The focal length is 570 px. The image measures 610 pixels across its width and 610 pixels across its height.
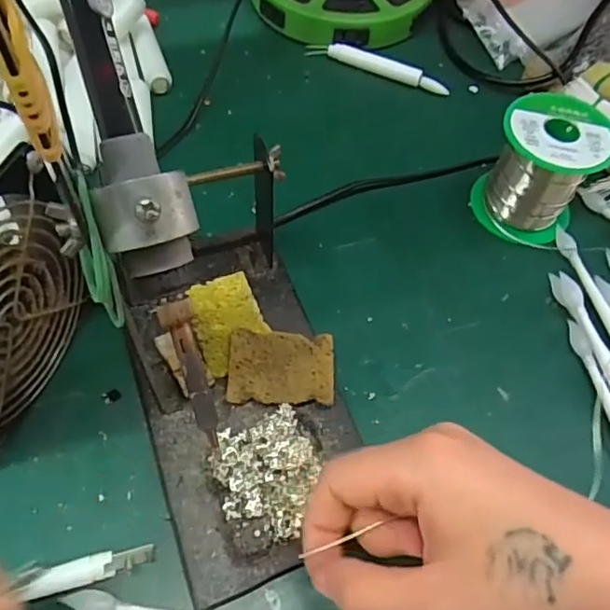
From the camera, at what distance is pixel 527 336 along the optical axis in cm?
34.4

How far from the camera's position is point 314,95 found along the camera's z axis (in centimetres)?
44.1

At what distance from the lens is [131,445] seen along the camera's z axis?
29.5 centimetres

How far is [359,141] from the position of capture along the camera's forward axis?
1.388 feet

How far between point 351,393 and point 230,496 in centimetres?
8.7

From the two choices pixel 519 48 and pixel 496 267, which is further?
pixel 519 48

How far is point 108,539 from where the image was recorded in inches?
10.67

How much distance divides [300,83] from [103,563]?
0.359 meters

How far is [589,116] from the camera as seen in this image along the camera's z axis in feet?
1.128

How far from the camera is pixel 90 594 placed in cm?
25.4

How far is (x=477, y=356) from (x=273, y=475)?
0.140 m

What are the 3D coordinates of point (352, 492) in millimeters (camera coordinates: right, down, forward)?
(18, 70, 212)

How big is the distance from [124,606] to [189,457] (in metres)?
0.069

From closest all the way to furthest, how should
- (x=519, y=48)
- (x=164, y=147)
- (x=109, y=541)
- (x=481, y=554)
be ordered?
(x=481, y=554) → (x=109, y=541) → (x=164, y=147) → (x=519, y=48)

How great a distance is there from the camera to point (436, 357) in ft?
1.093

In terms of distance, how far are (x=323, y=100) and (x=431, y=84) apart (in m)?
0.087

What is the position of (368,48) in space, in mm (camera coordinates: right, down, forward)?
(52, -208, 460)

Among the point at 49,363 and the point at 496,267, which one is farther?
the point at 496,267

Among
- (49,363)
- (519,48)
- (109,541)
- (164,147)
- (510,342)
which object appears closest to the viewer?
(109,541)

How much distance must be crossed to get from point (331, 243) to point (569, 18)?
0.302 m

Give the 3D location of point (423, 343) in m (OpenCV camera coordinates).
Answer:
(0.071, 0.023, 0.337)

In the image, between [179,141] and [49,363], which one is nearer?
[49,363]

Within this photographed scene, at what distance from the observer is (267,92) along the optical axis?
17.24 inches
